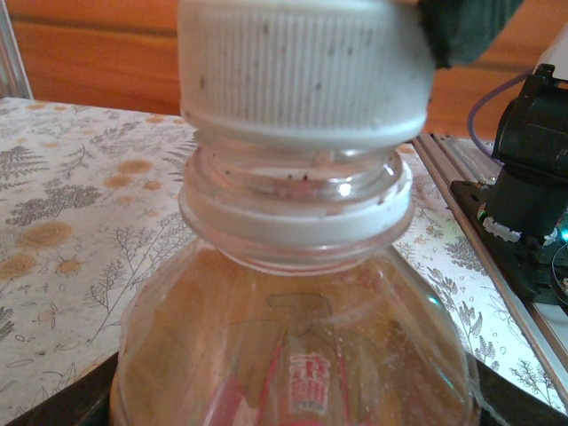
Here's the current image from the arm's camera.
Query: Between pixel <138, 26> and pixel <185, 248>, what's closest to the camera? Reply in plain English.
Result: Pixel <185, 248> is nearer the lens.
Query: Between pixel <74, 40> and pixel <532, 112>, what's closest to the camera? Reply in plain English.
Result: Pixel <532, 112> is nearer the lens.
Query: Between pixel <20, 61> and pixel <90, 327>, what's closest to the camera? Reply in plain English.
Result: Pixel <90, 327> is nearer the lens.
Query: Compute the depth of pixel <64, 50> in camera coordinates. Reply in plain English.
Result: Roughly 0.603 m.
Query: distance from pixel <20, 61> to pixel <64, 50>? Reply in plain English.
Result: Just about 0.093 m.
